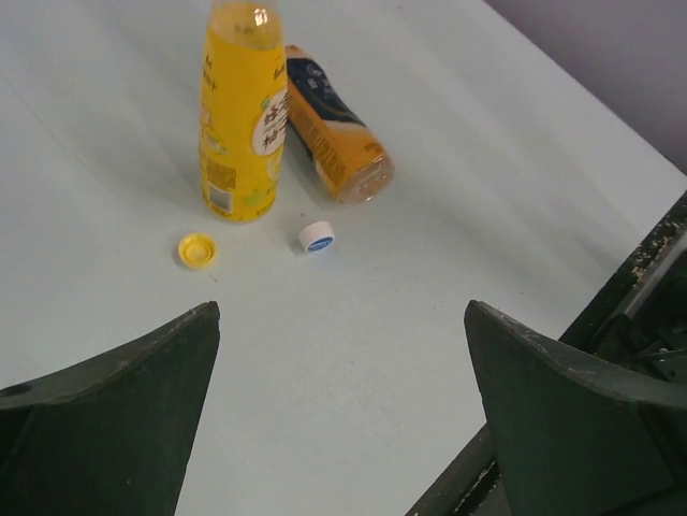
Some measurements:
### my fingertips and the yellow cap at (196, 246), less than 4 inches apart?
nope

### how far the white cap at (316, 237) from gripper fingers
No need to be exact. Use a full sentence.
The Euclidean distance from the gripper fingertips to the white cap at (316, 237) is 9 inches.

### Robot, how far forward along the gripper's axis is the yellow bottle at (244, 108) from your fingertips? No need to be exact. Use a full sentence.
Measured along the approach axis, the fingertips are short of the yellow bottle at (244, 108) by 7 inches.

